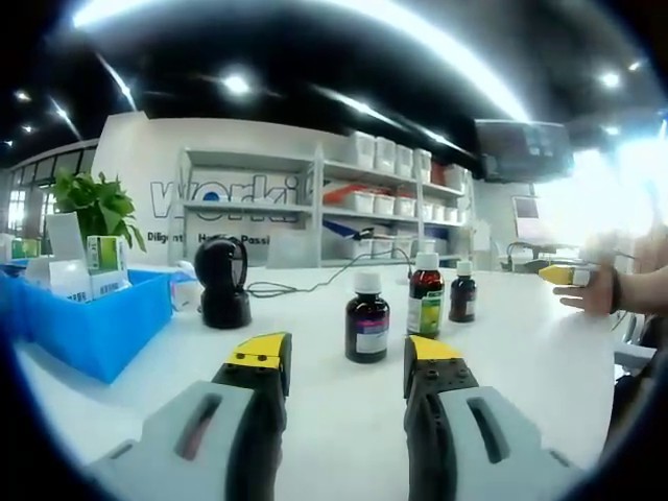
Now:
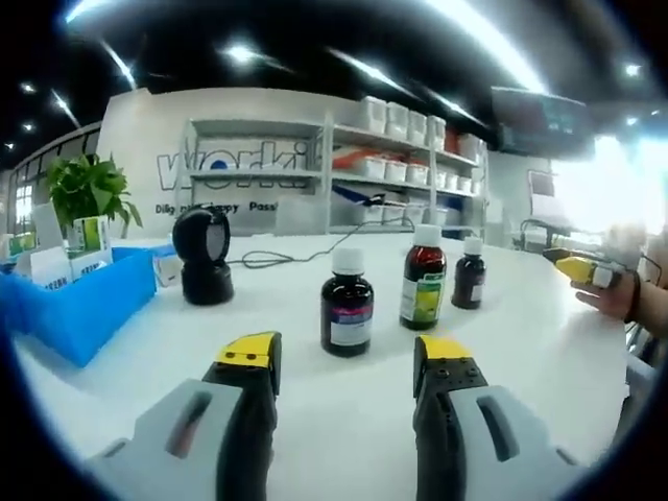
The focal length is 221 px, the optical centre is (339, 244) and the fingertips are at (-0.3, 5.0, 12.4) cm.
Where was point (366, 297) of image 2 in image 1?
[384, 312]
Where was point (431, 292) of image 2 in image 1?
[434, 307]
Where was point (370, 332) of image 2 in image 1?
[386, 341]
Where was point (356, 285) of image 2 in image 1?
[375, 302]
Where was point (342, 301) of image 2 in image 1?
[365, 316]
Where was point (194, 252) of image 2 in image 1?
[216, 277]
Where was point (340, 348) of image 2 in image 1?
[363, 355]
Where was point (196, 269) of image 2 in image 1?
[216, 295]
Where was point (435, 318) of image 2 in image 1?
[437, 329]
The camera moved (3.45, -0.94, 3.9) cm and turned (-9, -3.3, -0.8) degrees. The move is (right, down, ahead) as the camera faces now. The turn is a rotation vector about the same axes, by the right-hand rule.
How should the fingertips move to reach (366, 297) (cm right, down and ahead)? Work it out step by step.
Match in image 1: (384, 312)
Lens distortion: small
Without the rotation = (384, 312) rotated by (9, 3.3, 0.8) degrees = (395, 277)
Shift in x = 395 - 366 = 29 px
Pixels from centre = 395 - 339 = 56 px
Depth = (focal length · move right - pixels from centre · move ahead) / shift = (221 · 3.45 - 56 · 3.9) / 29 = (762.45 - 218.4) / 29 = 544.05 / 29 = 18.8 cm
Right of the camera = (x - centre x) · depth / focal length = (366 - 339) · 18.8 / 221 = 2.3 cm
Down from the camera = (y - centre y) · depth / focal length = (297 - 244) · 18.8 / 221 = 4.5 cm
From the fingertips = (right, down, depth) - fingertips = (2.3, 4.5, 18.8) - (-0.3, 5.0, 12.4) = (2.6, -0.5, 6.4) cm
Would the fingertips close on that exact spot? no
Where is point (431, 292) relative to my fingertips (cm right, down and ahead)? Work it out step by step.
Match in image 1: (434, 307)
Lens distortion: too large to triangulate
Depth by eye ≈ 20.9 cm
Right of the camera ≈ 9.5 cm
Down from the camera ≈ 4.9 cm
From the fingertips = (right, down, depth) - fingertips = (9.5, 4.9, 20.9) - (-0.3, 5.0, 12.4) = (9.8, -0.1, 8.5) cm
Would the fingertips close on that exact spot? no
